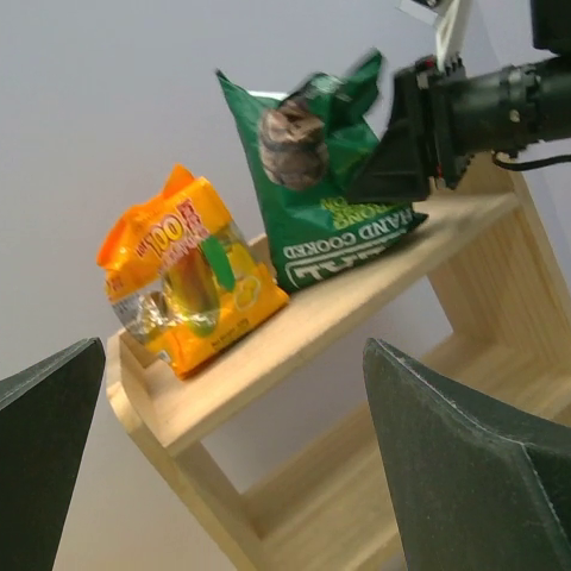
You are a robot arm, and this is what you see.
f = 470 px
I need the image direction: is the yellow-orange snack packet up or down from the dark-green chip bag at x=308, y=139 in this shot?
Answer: down
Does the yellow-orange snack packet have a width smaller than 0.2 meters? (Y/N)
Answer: Y
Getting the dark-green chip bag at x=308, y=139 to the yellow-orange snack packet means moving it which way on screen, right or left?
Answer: left
